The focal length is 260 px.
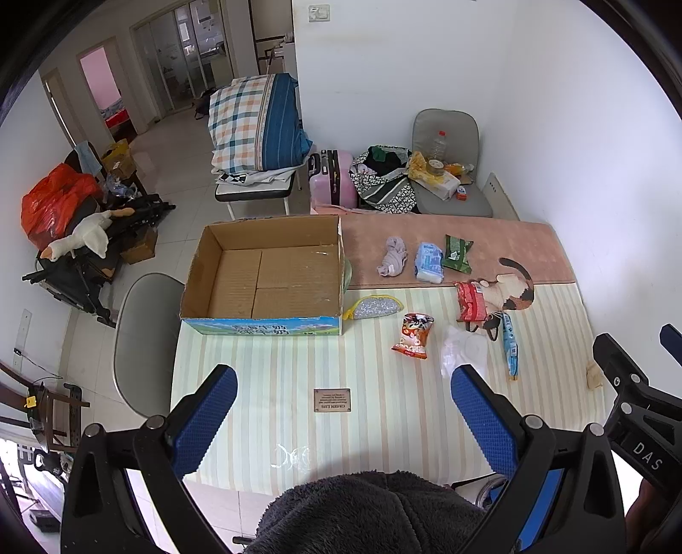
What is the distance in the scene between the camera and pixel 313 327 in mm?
491

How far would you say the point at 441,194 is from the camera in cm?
113.3

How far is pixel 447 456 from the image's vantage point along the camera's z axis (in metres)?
0.424

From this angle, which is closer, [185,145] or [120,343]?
[120,343]

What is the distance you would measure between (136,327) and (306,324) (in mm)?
403

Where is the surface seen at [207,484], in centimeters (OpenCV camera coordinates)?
(-28.8, 41.3, 38.4)

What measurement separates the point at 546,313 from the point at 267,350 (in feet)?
2.414

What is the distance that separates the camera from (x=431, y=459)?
42.4cm

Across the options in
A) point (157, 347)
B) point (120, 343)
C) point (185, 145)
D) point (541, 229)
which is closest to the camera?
point (120, 343)

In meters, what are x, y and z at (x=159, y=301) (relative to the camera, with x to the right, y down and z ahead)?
(-0.462, 0.031, 0.540)

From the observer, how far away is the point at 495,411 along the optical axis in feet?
0.253

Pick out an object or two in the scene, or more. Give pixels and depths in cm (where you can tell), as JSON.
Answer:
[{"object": "shared table", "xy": [264, 383], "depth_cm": 50.1}, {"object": "cardboard box", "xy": [264, 318]}]

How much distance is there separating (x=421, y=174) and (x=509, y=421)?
127.1cm

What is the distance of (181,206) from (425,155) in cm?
183.2

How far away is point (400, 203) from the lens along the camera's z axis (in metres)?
1.199

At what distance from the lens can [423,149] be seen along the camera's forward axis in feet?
3.829

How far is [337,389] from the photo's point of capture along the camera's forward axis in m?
0.498
